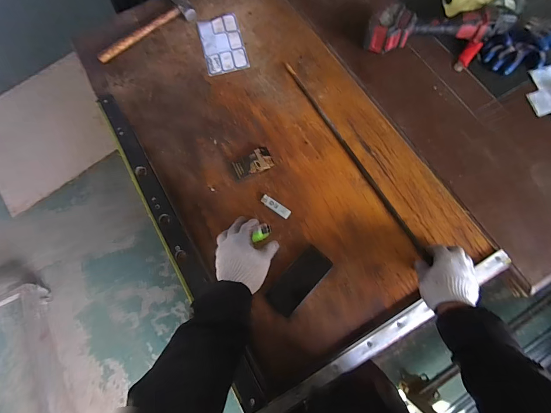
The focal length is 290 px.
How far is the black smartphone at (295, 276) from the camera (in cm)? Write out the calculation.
Edge pixels: (322, 252), (273, 309)
Actual span across the view ≈ 16.6 cm
Span in pixels = √((322 - 273)² + (309 - 252)²) = 75 px
Depth = focal length × actual span / span in pixels = 290 × 16.6 / 75 = 64.2 cm
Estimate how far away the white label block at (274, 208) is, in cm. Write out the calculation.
Edge pixels: (262, 197), (289, 216)
Actual span across the view ≈ 8.1 cm
Span in pixels = √((289 - 262)² + (216 - 197)²) = 33 px
Depth = focal length × actual span / span in pixels = 290 × 8.1 / 33 = 71.2 cm
